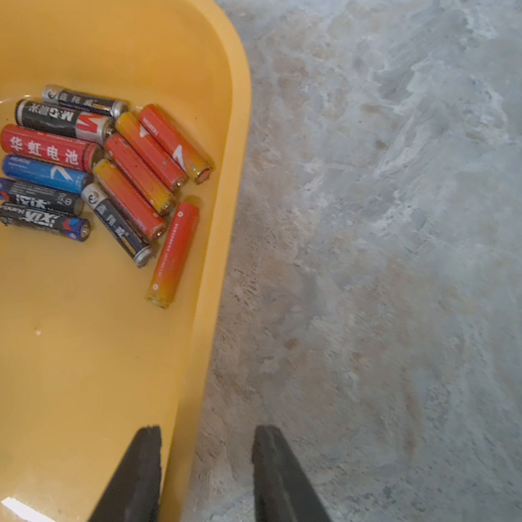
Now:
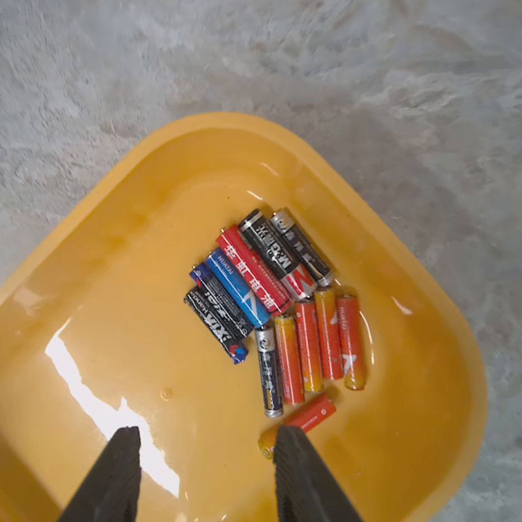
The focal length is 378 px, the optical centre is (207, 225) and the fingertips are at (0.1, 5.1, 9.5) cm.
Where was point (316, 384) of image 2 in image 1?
[162, 197]
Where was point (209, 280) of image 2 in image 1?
[12, 185]
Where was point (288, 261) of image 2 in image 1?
[71, 113]
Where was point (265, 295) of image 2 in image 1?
[66, 153]
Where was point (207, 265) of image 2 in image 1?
[5, 174]
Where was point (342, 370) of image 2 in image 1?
[179, 168]
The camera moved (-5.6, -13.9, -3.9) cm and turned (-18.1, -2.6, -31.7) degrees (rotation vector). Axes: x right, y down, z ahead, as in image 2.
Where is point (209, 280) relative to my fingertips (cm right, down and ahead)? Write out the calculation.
In image 1: (12, 185)
Lens distortion: small
Without the rotation = (12, 185) rotated by (18.1, 2.6, 31.7) degrees = (98, -44)
Parallax in y = -44 − 280 = -324 px
Pixels from centre = -44 − 225 = -269 px
Depth = (focal length × move down − pixels from centre × move ahead) ÷ parallax = (378 × (-13.9) − (-269) × (-3.9)) ÷ (-324) = (-5254.2 − 1049.1) ÷ (-324) = -6303.3 ÷ (-324) = 19.5 cm
Right of the camera ≈ 0.1 cm
Down from the camera ≈ 2.6 cm
Offset = (right, down, depth) − fingertips = (0.1, 2.6, 19.5) − (0.1, 5.1, 9.5) = (0.0, -2.5, 10.0) cm
Between the fingers? no
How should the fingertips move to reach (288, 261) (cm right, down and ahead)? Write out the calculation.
In image 1: (71, 113)
Lens distortion: small
Without the rotation = (71, 113) rotated by (18.1, 2.6, 31.7) degrees = (194, -92)
Parallax in y = -92 − 261 = -353 px
Pixels from centre = -92 − 225 = -317 px
Depth = (focal length × move down − pixels from centre × move ahead) ÷ parallax = (378 × (-13.9) − (-317) × (-3.9)) ÷ (-353) = (-5254.2 − 1236.3) ÷ (-353) = -6490.5 ÷ (-353) = 18.4 cm
Right of the camera ≈ 4.0 cm
Down from the camera ≈ 1.6 cm
Offset = (right, down, depth) − fingertips = (4.0, 1.6, 18.4) − (0.1, 5.1, 9.5) = (3.9, -3.5, 8.9) cm
Between the fingers? no
